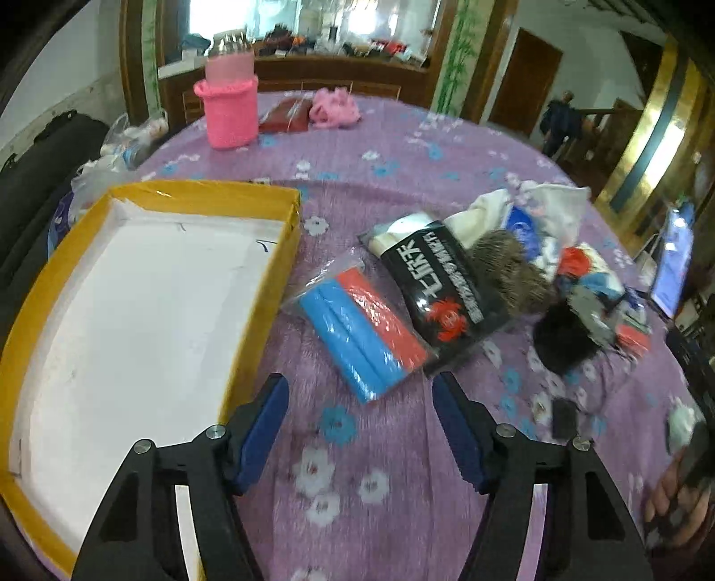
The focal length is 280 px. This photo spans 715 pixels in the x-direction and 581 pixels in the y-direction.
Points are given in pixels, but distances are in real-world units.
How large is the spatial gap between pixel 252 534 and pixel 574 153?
4236 mm

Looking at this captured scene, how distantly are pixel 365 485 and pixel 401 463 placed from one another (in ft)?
0.09

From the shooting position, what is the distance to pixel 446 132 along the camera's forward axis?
0.50 meters

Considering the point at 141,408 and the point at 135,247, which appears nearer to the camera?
the point at 141,408

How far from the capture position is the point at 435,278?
0.668ft

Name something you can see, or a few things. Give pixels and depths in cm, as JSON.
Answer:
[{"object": "shallow open box", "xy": [148, 286], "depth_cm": 18.9}, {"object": "purple flowered tablecloth", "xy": [380, 148], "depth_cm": 38.5}]

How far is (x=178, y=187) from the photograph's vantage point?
0.749 ft

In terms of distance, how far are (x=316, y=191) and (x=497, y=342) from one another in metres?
0.24

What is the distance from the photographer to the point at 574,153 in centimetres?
242.1

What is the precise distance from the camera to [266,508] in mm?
124

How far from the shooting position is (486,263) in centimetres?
22.0

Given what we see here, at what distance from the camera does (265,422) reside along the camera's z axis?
8.5cm

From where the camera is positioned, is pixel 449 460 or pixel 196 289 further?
pixel 196 289

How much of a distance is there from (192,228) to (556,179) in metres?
0.77

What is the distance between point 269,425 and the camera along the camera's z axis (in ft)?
0.29

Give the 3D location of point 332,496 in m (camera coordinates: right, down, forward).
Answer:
(-0.017, 0.112, 0.135)

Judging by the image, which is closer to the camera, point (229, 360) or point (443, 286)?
point (229, 360)

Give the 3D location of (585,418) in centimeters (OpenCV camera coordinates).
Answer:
(20.8, 10.5, 18.1)
